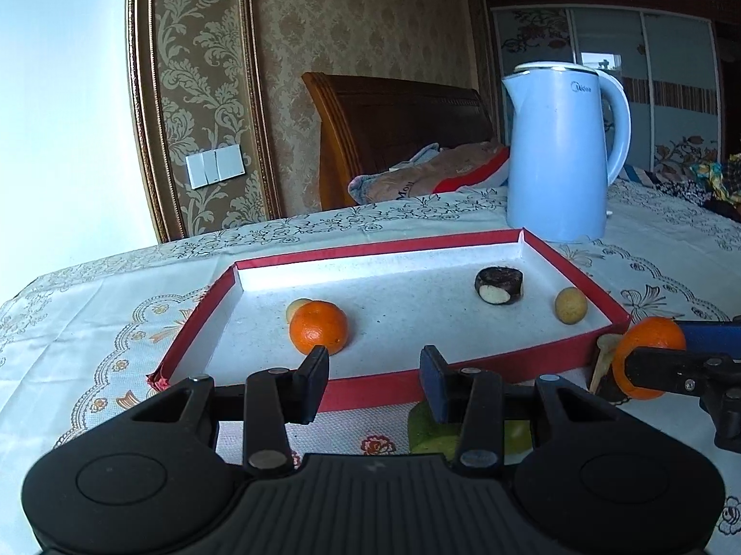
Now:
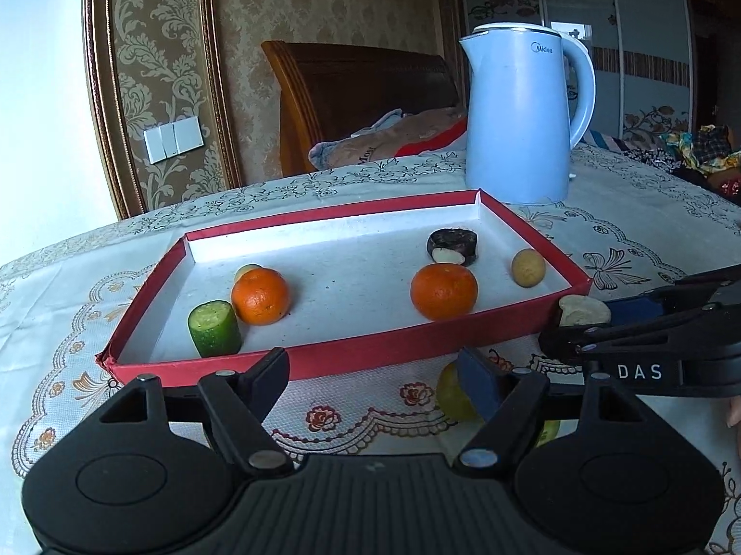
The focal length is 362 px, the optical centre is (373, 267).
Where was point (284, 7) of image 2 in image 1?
[324, 39]
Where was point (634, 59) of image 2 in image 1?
[663, 88]
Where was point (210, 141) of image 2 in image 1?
[251, 170]
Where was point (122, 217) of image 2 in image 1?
[162, 240]
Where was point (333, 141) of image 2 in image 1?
[372, 175]
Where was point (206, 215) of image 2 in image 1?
[251, 243]
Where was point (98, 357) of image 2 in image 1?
[149, 378]
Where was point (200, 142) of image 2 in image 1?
[241, 171]
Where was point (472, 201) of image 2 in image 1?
[515, 240]
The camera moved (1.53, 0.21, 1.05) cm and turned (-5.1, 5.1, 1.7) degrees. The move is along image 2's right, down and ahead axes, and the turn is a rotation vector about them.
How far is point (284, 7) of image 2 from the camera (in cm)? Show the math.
In image 1: (324, 39)
Lens distortion: too large to triangulate
Estimated depth ≈ 107.2 cm
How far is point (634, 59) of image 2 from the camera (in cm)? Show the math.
In image 1: (663, 88)
Lens distortion: too large to triangulate
Estimated depth ≈ 221.1 cm
